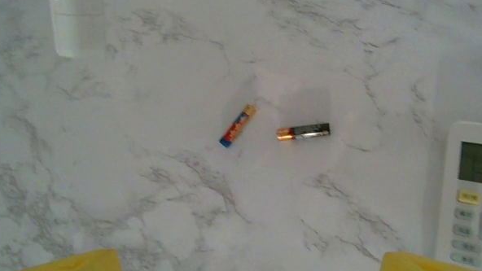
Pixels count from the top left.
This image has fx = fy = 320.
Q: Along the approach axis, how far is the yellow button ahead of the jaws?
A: 0.105 m from the fingertips.
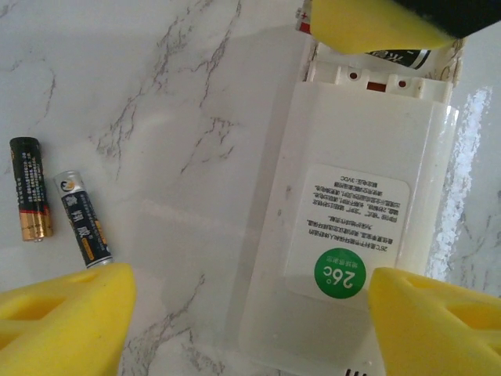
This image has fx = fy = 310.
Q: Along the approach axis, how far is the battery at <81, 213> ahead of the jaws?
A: 0.029 m from the fingertips.
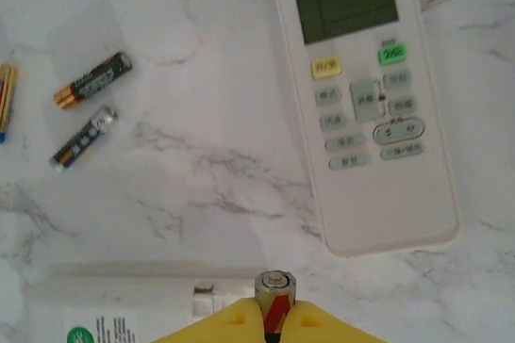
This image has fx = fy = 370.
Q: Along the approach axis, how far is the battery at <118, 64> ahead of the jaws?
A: 0.116 m from the fingertips.
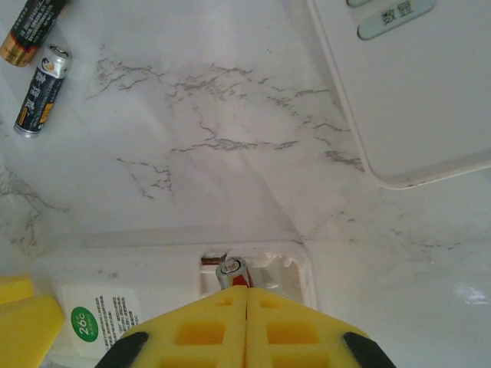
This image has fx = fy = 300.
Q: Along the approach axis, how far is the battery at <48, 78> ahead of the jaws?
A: 0.058 m from the fingertips.
